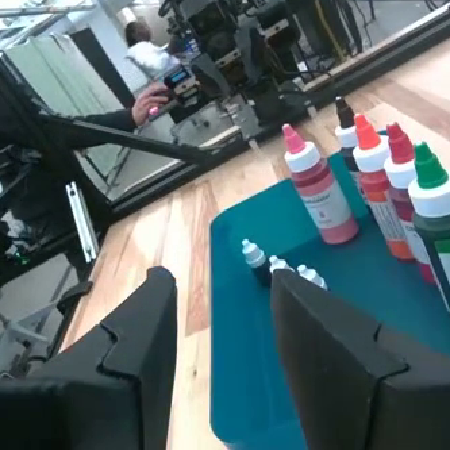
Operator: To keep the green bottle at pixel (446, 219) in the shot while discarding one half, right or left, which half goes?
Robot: left
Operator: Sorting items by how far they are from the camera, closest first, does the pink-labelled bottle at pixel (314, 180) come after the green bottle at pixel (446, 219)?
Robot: yes
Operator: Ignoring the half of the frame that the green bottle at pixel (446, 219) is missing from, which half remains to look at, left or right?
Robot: right
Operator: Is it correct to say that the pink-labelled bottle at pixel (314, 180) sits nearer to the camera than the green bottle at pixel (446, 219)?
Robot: no
